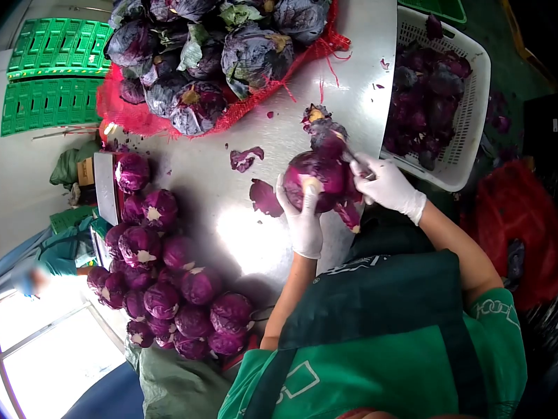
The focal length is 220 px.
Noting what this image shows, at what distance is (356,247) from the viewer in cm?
42.5

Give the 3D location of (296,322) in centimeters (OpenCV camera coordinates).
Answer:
(2.3, 14.9, 25.5)

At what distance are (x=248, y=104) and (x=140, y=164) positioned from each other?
40.0 centimetres

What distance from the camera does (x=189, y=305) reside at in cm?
51.7

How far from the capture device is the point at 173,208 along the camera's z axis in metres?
0.557

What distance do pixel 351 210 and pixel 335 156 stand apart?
0.115 metres

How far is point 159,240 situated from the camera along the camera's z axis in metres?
0.526

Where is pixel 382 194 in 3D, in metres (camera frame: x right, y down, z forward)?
(0.156, -0.022, 0.296)

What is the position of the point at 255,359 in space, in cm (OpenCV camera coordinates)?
(-3.6, 23.6, 27.7)

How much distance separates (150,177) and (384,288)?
72.0cm

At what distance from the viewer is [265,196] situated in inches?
16.37

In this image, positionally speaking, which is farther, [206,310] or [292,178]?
[206,310]

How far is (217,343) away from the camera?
51.5cm

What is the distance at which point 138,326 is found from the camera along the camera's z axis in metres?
0.471

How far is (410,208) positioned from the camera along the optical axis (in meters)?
0.282

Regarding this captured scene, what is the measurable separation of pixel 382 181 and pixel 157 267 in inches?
25.98

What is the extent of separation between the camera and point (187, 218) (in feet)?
2.011

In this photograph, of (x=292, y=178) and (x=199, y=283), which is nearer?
(x=292, y=178)

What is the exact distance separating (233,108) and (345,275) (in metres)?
0.359

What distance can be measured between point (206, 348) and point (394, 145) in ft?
3.239
